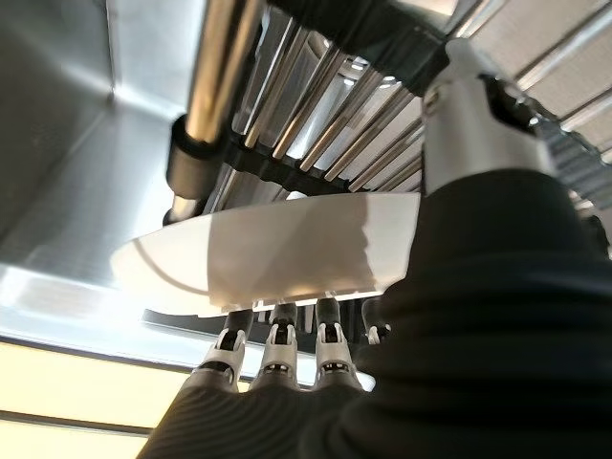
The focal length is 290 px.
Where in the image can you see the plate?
[277,253]

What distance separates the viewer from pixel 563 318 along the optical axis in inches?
1.70
